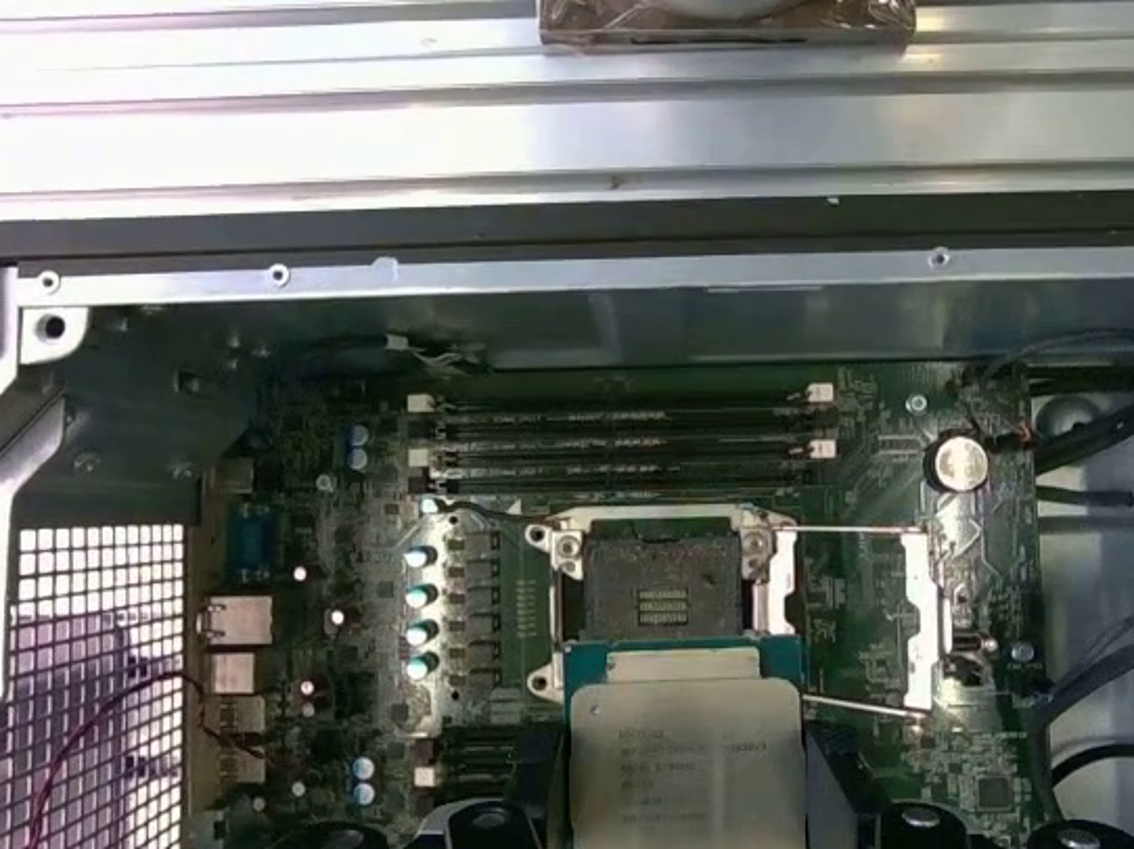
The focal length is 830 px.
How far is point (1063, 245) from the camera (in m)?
0.17
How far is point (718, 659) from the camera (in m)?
0.16
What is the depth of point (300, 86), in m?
0.35
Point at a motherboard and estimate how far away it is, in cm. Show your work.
Location: (444, 534)
Edges: (208, 602), (1040, 605)
Span in pixels = √((1040 - 208)² + (605 - 602)²) = 832 px
Actual span ≈ 29.9 cm
Distance from the camera = focal length × actual span / span in pixels = 830 × 29.9 / 832 = 29.8 cm
